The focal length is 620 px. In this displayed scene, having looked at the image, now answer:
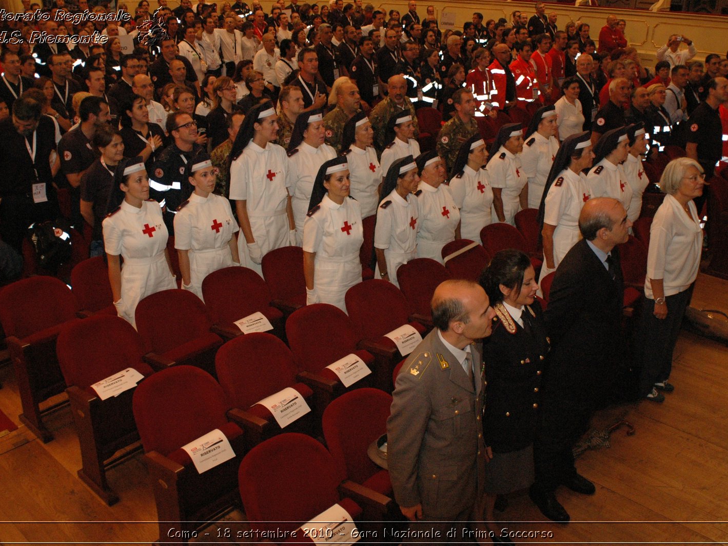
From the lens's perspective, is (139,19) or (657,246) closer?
(657,246)

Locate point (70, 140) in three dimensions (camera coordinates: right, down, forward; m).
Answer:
(-2.54, -1.14, 5.30)

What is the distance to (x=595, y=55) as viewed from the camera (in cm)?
1165

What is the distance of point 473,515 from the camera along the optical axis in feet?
10.3

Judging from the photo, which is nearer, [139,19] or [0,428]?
[0,428]

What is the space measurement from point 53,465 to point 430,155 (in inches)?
135

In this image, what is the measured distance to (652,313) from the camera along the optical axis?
14.3 feet

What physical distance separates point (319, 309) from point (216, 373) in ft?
2.43

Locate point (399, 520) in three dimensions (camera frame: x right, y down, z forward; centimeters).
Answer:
(16, 111, 276)

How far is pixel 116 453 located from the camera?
154 inches

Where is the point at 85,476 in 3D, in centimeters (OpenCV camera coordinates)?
(-162, 119, 358)

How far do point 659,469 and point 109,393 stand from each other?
11.0ft

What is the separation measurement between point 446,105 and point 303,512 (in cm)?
794

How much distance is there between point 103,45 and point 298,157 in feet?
24.5

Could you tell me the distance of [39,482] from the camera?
142 inches

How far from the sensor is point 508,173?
5.86 m

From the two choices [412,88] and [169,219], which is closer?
[169,219]

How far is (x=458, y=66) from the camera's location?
904cm

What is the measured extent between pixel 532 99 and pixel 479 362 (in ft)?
28.2

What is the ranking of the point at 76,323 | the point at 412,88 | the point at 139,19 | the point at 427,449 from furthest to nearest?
1. the point at 139,19
2. the point at 412,88
3. the point at 76,323
4. the point at 427,449

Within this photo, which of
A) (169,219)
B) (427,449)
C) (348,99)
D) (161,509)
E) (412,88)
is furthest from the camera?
(412,88)

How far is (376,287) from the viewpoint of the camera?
4278 millimetres

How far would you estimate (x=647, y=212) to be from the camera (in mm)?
6710
